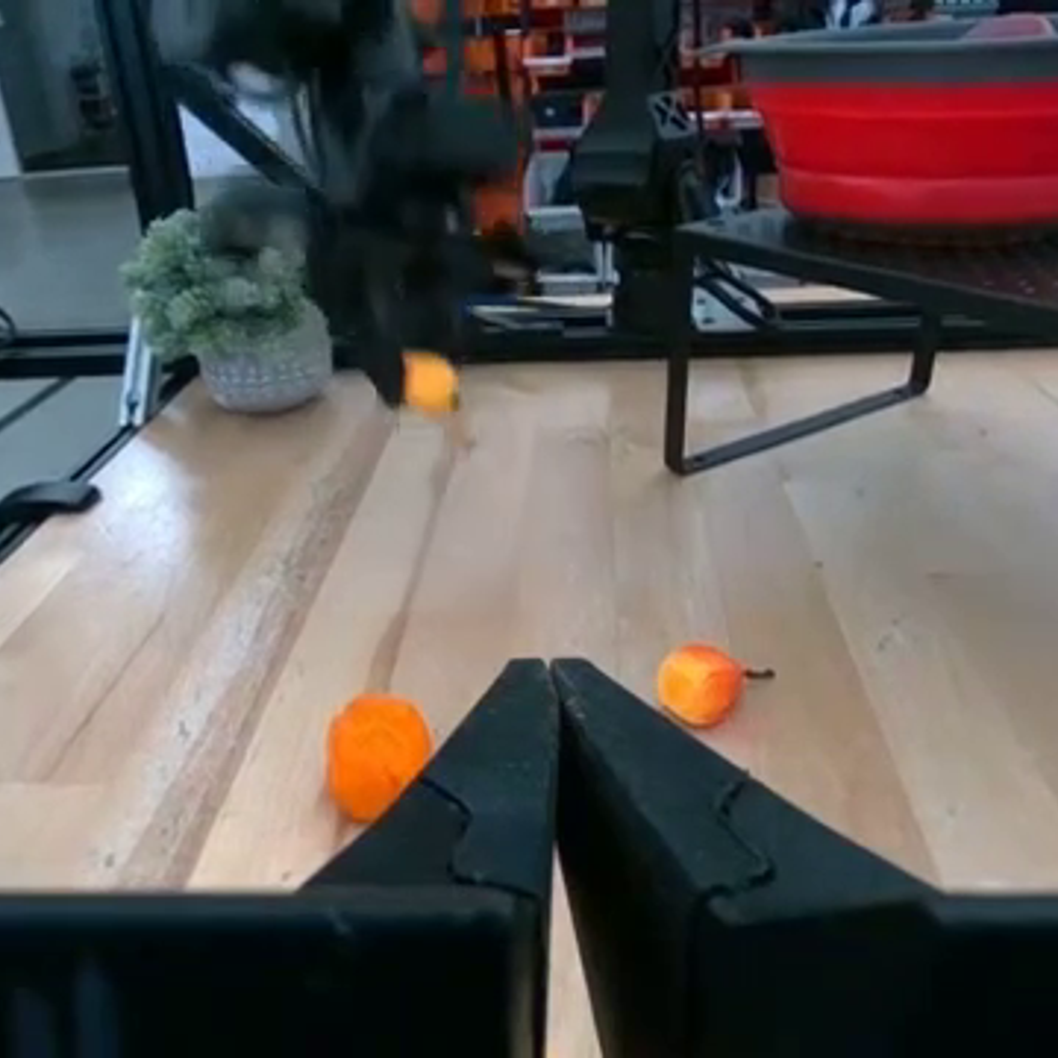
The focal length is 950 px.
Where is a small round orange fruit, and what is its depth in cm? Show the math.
Position in the image: (377, 736)
Opposite edges: (330, 793), (415, 708)
Size in pixels = √((415 - 330)² + (793 - 708)²) = 120 px
Physical size ≈ 4.0 cm
Distance = focal length × physical size / size in pixels = 950 × 4.0 / 120 = 31.7 cm
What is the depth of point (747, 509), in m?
0.498
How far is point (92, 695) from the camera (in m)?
0.399
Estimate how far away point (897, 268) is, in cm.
38.6
